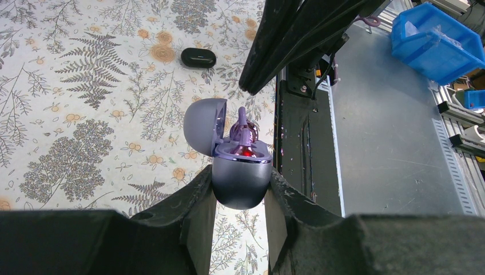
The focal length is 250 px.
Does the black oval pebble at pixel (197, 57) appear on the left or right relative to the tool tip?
My answer: left.

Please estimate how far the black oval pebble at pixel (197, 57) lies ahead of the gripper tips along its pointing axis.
The black oval pebble at pixel (197, 57) is 32.9 centimeters ahead.

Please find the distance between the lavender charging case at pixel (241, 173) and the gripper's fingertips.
roughly 4.6 centimeters

